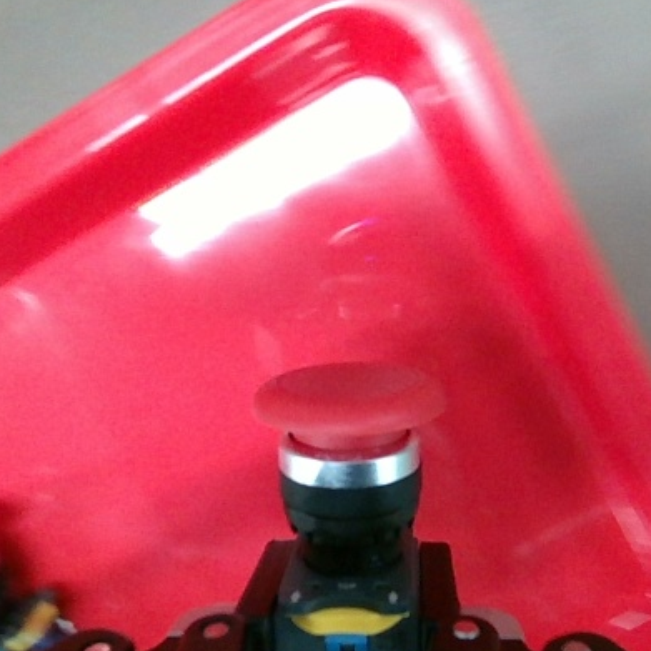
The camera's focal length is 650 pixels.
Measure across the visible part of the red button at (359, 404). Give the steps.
Real size ≈ 4.0 cm
Opposite edges: (257, 412), (445, 398)
Apparent size = √((445 - 257)² + (412 - 398)²) = 189 px
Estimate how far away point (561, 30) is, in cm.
19.4
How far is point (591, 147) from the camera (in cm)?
20.1
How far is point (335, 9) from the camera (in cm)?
16.4
